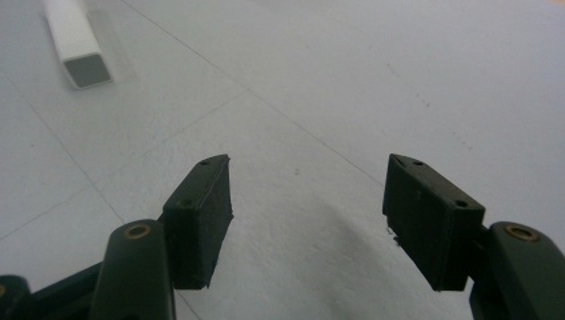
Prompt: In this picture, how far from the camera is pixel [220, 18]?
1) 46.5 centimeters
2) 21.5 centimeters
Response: 2

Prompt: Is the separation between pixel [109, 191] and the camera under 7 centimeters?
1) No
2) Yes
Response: 1

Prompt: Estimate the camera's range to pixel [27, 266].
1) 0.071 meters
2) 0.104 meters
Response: 2

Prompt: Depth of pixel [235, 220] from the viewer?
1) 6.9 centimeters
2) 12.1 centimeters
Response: 2

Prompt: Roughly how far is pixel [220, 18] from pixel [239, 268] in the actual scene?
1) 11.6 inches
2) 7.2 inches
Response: 2

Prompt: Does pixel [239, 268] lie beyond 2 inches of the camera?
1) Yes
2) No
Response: 1

